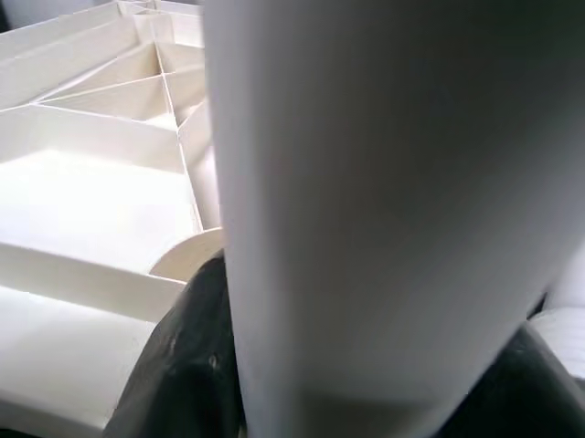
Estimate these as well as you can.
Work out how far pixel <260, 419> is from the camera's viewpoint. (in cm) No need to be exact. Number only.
6

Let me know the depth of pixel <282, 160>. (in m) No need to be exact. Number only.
0.05

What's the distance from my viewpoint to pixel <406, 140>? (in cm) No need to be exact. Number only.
5

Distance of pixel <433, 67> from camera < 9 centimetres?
yes

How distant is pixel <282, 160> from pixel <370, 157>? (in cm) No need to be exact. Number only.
1

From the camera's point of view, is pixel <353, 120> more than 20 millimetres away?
yes

